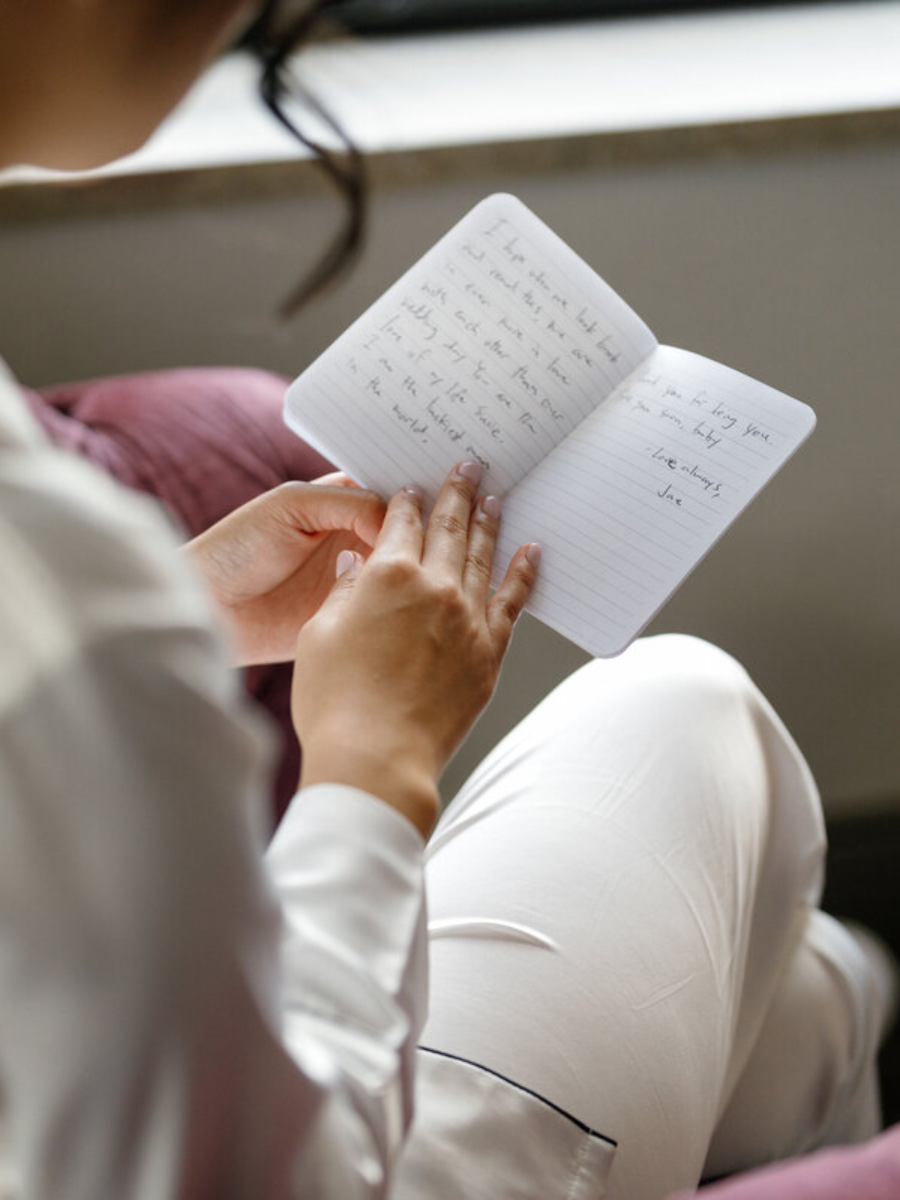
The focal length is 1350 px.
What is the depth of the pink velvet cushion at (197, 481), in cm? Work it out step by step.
Edge pixels: (30, 389), (283, 811)
Real size ~ 34.7 cm
Size in pixels = sqrt((283 - 30)**2 + (811 - 389)**2) = 492 px
Distance = focal length * real size / size in pixels = 1350 * 34.7 / 492 = 95.2 cm
